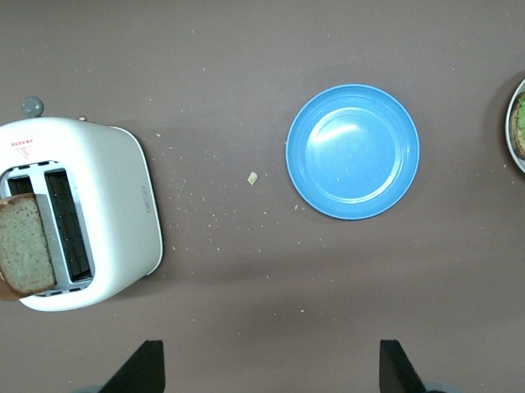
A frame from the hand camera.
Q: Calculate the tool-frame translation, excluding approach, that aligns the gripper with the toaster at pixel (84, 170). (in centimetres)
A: Go 22.6 centimetres left and 8.5 centimetres up.
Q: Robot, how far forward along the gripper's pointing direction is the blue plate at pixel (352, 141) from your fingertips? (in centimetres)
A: 40.2 centimetres more.
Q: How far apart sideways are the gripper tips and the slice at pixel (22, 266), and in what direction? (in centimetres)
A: I'd say 27.2 centimetres left.
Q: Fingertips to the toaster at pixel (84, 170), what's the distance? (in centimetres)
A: Close to 34.6 centimetres.
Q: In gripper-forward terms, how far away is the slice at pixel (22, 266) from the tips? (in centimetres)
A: I'd say 20.7 centimetres.
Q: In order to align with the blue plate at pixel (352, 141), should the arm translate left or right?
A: Looks like right.
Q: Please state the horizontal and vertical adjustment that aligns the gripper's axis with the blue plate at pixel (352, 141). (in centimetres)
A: Shift 9.6 centimetres right and 13.0 centimetres up.
